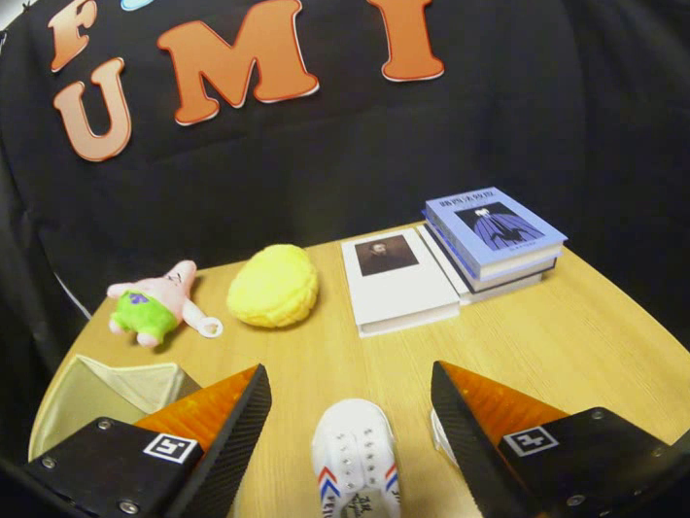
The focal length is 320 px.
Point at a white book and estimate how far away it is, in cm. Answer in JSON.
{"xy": [396, 281], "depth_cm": 50.1}
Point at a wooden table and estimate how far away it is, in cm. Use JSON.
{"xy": [573, 341], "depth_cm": 32.5}
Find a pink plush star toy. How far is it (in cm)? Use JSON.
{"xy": [155, 302], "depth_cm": 48.4}
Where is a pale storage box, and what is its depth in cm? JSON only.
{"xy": [107, 395], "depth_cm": 26.8}
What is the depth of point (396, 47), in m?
0.62
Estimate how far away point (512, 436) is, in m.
0.07
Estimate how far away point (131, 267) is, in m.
0.82
